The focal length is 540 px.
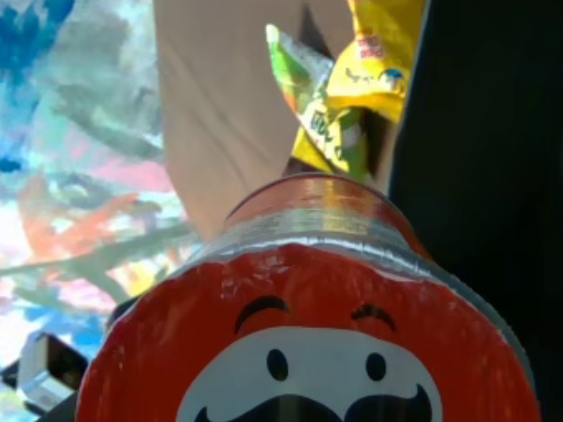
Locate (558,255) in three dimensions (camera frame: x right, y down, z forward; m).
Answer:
(0.108, 0.017, 0.205)

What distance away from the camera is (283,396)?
7.0 cm

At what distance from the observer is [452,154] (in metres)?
0.163

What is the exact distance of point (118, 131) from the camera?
1.178 m

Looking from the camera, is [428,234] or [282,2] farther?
[282,2]

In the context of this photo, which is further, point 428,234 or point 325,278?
point 428,234

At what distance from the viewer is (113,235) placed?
1.347 m

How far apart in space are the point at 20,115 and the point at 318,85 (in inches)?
35.89

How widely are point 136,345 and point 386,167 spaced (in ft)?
0.842

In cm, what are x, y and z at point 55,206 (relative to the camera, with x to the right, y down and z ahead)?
(-51.3, -1.1, 123.3)

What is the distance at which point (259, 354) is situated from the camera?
0.070 m

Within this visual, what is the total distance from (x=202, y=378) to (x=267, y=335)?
10 millimetres

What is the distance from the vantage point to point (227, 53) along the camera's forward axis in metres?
0.522

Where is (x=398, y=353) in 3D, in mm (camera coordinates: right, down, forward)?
(15, 18, 69)

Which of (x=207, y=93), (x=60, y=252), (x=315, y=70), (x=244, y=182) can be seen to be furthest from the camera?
(x=60, y=252)

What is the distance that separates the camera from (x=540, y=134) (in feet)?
0.577

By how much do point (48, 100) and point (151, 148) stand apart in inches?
9.49

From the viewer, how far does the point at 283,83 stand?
0.362 metres

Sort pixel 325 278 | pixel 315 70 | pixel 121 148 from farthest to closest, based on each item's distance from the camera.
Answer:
pixel 121 148, pixel 315 70, pixel 325 278

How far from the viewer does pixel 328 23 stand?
1.108 feet

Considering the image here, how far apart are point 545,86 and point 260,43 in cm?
31.1

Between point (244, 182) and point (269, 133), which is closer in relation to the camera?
point (269, 133)

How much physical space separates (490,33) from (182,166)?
0.695 meters
